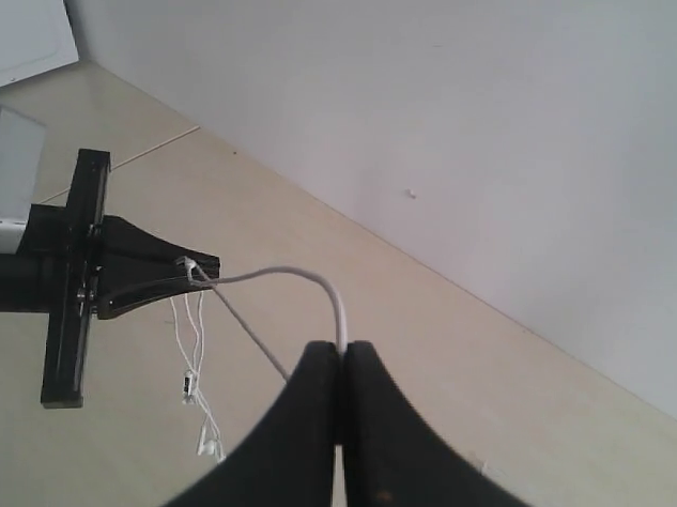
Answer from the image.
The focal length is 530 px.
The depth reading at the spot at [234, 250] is 872 mm.
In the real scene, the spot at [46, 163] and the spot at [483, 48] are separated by 818 mm, point to point.
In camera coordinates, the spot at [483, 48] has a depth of 596 mm.
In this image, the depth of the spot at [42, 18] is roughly 1110 mm.
